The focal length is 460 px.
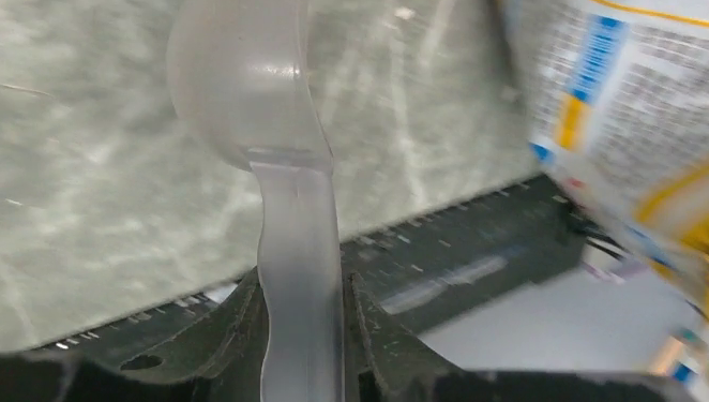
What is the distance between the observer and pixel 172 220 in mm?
239

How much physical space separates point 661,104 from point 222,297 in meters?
0.24

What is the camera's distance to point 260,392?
10.7cm

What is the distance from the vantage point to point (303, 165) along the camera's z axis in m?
0.14

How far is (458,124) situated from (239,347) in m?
0.26

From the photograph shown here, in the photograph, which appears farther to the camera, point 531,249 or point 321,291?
point 531,249

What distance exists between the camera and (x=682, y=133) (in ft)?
0.58

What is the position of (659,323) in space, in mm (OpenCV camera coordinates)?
(434, 174, 668)

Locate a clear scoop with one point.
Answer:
(246, 72)

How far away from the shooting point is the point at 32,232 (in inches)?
8.12

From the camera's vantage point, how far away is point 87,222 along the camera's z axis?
21.7cm

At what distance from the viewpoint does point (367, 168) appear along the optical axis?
28.9 centimetres

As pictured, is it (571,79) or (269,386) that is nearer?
(269,386)

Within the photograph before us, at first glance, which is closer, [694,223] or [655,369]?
[694,223]

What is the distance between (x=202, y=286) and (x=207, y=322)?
0.594ft

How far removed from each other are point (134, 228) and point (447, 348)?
29.5 cm

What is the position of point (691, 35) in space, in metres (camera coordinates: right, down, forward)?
(0.112, -0.055, 0.161)

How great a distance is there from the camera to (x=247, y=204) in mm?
257
